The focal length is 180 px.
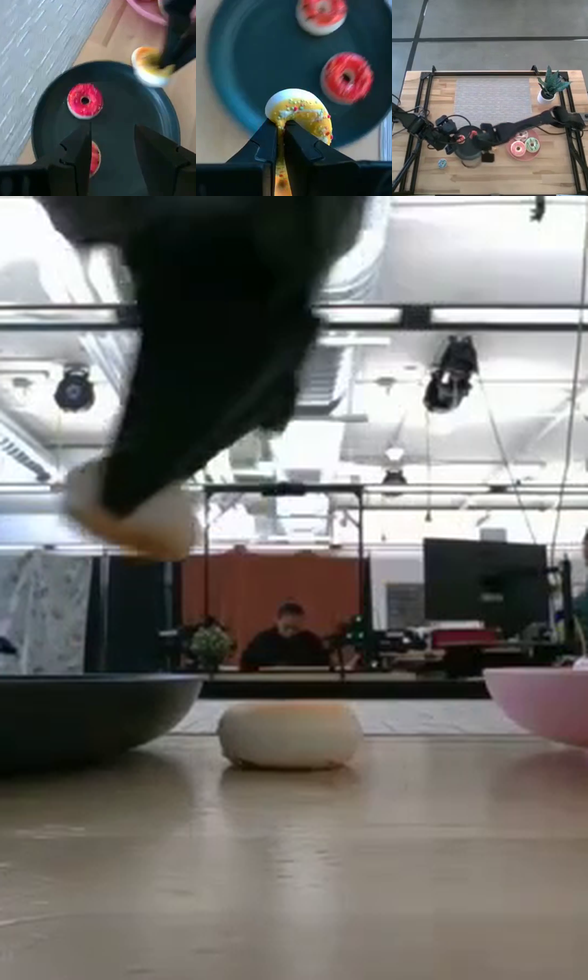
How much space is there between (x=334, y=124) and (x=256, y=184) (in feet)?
0.528

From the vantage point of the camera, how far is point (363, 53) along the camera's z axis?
20.3 cm

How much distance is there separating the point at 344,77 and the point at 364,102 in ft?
0.113

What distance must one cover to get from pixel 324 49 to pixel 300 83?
4.6 cm

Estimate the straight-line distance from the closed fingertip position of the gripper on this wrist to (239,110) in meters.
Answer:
0.075

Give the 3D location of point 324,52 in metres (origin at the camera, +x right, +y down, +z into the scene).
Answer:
(0.031, -0.049, 0.196)

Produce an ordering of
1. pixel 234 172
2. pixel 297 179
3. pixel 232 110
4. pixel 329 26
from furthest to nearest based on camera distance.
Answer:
pixel 329 26 → pixel 232 110 → pixel 297 179 → pixel 234 172

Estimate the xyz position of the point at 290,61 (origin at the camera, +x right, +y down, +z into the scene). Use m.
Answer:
(-0.004, -0.038, 0.188)

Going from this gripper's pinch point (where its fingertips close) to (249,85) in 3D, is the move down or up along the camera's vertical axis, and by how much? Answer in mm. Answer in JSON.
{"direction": "up", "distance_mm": 31}

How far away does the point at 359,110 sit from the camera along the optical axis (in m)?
0.192

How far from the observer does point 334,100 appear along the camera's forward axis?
0.191 m

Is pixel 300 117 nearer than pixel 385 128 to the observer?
Yes

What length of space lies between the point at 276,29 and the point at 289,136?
0.460 ft

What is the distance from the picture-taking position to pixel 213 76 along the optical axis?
16.6 centimetres

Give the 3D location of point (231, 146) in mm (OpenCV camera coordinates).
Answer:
(-65, 50, 175)

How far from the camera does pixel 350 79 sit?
0.605 ft

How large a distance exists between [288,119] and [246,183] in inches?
2.40

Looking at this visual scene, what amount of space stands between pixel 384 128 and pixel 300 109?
14.6 cm

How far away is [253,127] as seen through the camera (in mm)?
168

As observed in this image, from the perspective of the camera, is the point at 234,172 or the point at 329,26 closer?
the point at 234,172

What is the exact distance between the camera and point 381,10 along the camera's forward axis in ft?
0.656

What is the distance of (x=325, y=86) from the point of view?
0.596ft

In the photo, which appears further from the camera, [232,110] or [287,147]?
[232,110]

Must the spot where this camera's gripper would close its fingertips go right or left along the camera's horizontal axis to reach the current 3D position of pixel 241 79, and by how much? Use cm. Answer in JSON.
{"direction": "left", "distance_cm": 4.6}

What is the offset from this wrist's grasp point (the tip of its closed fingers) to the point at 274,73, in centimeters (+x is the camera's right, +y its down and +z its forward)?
(-1.4, -4.4, 7.5)

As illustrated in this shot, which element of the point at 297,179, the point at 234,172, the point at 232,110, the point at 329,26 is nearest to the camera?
the point at 234,172

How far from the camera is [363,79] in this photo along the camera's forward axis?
0.183 m
